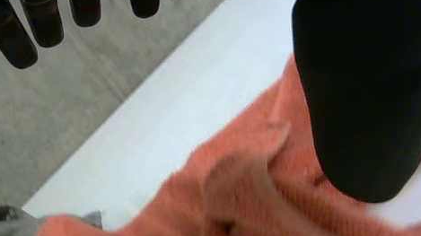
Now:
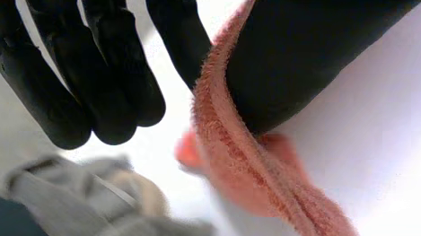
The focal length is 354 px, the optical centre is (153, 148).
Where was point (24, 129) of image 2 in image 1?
out of view
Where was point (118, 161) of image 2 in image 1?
[87, 220]
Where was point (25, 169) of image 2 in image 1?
out of view
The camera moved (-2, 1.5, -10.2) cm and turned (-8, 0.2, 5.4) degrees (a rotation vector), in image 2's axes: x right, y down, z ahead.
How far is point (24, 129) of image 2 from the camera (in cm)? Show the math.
Same point in image 1: out of view, so can't triangulate
Depth ≈ 67.4 cm
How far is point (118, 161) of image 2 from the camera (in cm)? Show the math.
Same point in image 1: (87, 220)
Lens distortion: small
Corrected for the turn = (87, 220) rotated by (8, -0.2, -5.4) degrees = (92, 176)
Shift in x = 92 - 118 = -26 px
Pixels from centre = 92 - 153 = -61 px
Depth = (focal length · move right - pixels from centre · move ahead) / shift = (354 · (-2) - (-61) · (-10.2)) / (-26) = (-708 - 622.2) / (-26) = -1330.2 / (-26) = 51.2 cm
